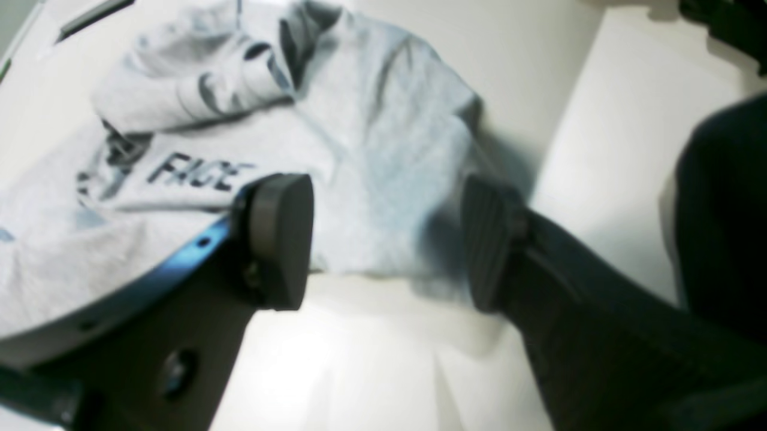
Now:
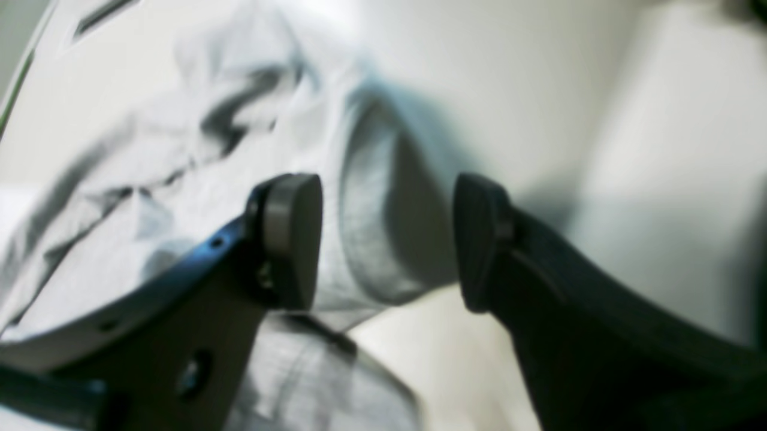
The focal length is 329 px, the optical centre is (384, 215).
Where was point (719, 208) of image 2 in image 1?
[626, 156]
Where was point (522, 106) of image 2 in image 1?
[479, 96]
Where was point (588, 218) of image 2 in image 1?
[536, 170]
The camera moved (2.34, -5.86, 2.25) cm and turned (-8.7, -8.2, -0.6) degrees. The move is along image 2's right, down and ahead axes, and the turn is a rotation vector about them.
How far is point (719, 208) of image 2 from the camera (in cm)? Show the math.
In image 1: (626, 156)
Lens distortion: small
With the camera's turn undone = (626, 156) rotated by (8.7, 8.2, 0.6) degrees = (722, 94)
Shift in y = 94 − 208 = -114 px
Pixels from centre = 94 − 215 = -121 px
Depth = (focal length × move down − pixels from centre × move ahead) ÷ shift = (329 × (-5.86) − (-121) × 2.25) ÷ (-114) = (-1927.94 − (-272.25)) ÷ (-114) = -1655.69 ÷ (-114) = 14.5 cm
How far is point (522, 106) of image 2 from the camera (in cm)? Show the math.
In image 1: (479, 96)
Lens distortion: small
With the camera's turn undone = (479, 96) rotated by (8.7, 8.2, 0.6) degrees = (544, 28)
Shift in y = 28 − 106 = -78 px
Pixels from centre = 28 − 215 = -187 px
Depth = (focal length × move down − pixels from centre × move ahead) ÷ shift = (329 × (-5.86) − (-187) × 2.25) ÷ (-78) = (-1927.94 − (-420.75)) ÷ (-78) = -1507.19 ÷ (-78) = 19.3 cm
